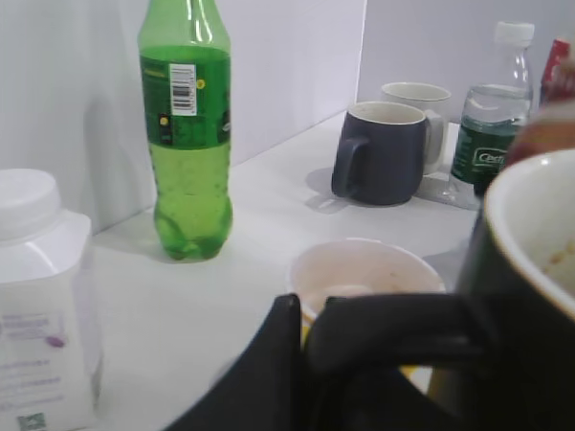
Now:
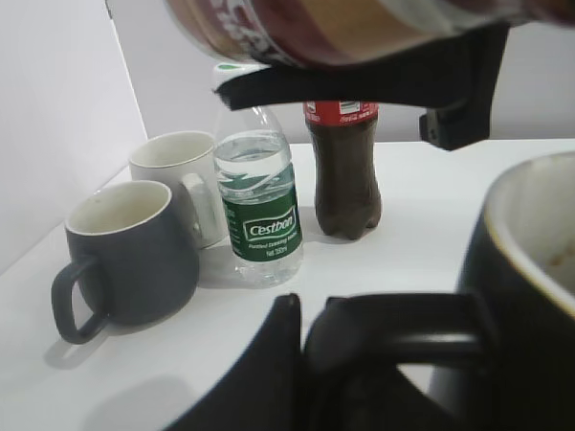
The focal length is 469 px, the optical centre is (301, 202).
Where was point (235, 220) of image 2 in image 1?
[469, 146]
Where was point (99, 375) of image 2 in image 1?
[346, 222]
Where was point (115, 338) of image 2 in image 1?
[353, 207]
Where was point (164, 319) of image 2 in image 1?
[389, 206]
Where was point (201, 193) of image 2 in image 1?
[437, 126]
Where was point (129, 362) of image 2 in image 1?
[367, 221]
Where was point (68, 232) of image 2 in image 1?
[350, 116]
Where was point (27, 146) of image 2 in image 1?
[296, 68]
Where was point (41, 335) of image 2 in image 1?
[299, 192]
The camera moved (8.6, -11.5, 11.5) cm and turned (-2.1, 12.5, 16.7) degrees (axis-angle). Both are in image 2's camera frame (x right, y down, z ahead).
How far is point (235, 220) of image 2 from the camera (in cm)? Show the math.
In image 1: (469, 146)
Lens distortion: small
Without the rotation = (469, 146) rotated by (2.1, -12.5, -16.7) degrees = (338, 102)
Disparity in y = 102 - 220 = -118 px
Pixels from centre = 102 - 202 = -100 px
Depth = (focal length * move down - pixels from centre * move ahead) / disparity = (469 * (-11.5) - (-100) * 11.5) / (-118) = (-5393.5 - (-1150)) / (-118) = -4243.5 / (-118) = 36.0 cm
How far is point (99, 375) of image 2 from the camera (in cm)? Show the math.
In image 1: (346, 222)
Lens distortion: small
Without the rotation = (346, 222) rotated by (2.1, -12.5, -16.7) degrees = (246, 206)
Disparity in y = 206 - 375 = -169 px
Pixels from centre = 206 - 202 = 4 px
Depth = (focal length * move down - pixels from centre * move ahead) / disparity = (469 * (-11.5) - 4 * 11.5) / (-169) = (-5393.5 - 46) / (-169) = -5439.5 / (-169) = 32.2 cm
